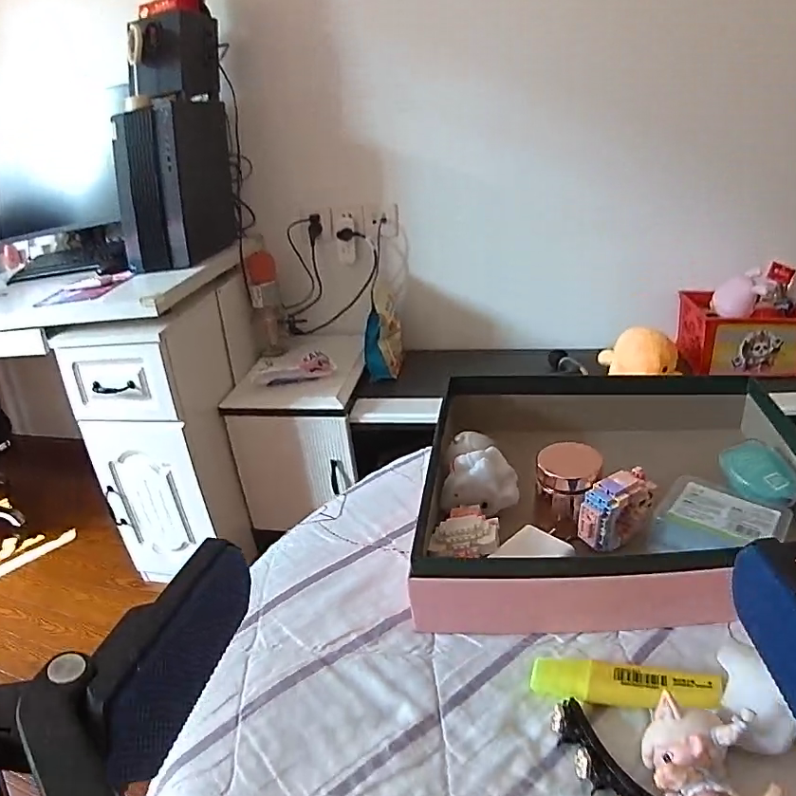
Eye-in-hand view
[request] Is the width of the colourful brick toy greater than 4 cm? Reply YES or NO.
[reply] YES
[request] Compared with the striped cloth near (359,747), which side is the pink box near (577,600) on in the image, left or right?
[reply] right
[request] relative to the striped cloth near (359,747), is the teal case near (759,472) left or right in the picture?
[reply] right
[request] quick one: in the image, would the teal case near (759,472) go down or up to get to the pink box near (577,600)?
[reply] down
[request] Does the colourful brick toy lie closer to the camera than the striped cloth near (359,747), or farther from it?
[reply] farther
